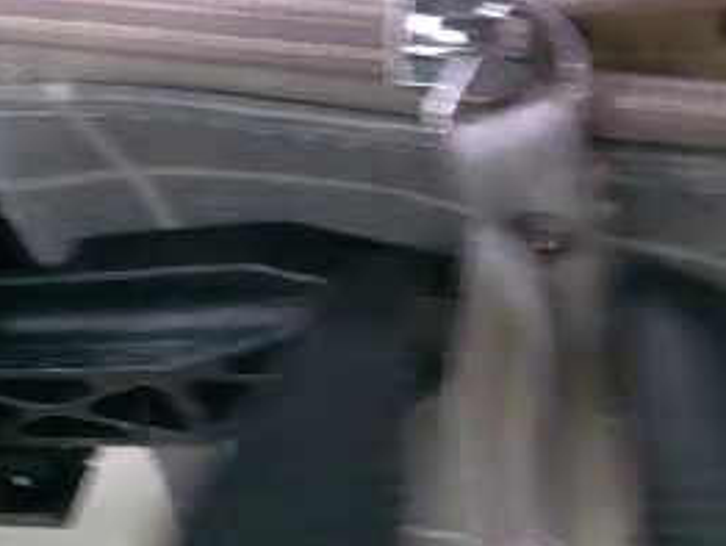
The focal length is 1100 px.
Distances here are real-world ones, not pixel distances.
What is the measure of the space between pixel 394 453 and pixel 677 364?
0.075ft

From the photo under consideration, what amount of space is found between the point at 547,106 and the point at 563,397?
2.6 cm

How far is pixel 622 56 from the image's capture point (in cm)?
9.1

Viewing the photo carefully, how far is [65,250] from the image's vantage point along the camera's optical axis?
123 millimetres

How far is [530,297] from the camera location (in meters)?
0.090

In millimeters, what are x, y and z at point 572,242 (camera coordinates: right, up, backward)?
(17, 3, -88)

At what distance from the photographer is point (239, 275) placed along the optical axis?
109 mm

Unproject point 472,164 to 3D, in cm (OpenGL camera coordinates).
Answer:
(0.9, 0.8, -8.5)

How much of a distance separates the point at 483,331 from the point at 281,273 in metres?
0.024

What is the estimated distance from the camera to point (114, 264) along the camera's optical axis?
118mm

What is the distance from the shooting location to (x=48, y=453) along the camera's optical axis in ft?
0.444

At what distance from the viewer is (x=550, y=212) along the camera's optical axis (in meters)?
0.087

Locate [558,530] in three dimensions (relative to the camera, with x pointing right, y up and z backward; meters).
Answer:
(0.018, -0.023, -0.100)

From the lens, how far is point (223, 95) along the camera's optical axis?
0.100 m

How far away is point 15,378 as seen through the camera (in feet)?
0.398
